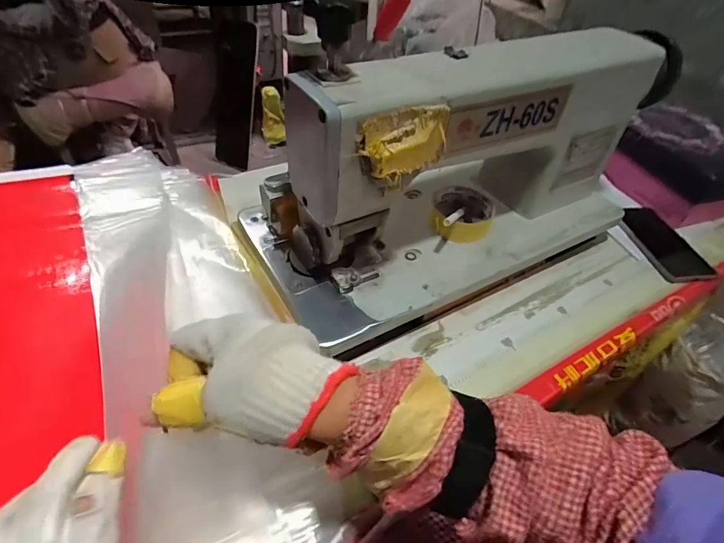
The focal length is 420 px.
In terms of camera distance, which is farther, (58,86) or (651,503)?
(58,86)

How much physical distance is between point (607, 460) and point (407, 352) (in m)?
0.257

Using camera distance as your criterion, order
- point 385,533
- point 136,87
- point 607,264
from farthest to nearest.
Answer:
point 136,87 > point 607,264 > point 385,533

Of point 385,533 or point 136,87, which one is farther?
point 136,87

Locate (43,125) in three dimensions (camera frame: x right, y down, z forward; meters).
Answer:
(-0.951, -0.435, 1.248)

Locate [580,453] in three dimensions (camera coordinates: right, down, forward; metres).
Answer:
(0.122, 0.102, 0.234)

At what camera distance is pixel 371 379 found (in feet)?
0.802

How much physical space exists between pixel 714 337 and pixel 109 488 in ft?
3.532

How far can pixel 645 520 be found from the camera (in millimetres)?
213

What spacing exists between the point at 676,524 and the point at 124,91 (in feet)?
5.197

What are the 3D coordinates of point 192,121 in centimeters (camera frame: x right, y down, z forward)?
(-88.7, -78.3, 218.3)

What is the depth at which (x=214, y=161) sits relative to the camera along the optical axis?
2025 millimetres

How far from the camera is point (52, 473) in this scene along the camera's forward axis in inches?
8.45

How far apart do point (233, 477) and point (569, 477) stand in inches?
9.13

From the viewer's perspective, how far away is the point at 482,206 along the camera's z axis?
0.564 metres

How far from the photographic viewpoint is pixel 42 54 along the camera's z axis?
3.778ft

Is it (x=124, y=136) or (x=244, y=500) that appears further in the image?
(x=124, y=136)

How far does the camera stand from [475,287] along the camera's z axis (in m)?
0.497

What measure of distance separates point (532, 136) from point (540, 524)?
1.254 feet

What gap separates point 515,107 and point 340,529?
407 mm

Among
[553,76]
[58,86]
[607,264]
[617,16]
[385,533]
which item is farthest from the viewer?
[58,86]

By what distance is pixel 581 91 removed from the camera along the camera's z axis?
1.476 ft

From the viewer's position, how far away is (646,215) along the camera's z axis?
28.29 inches
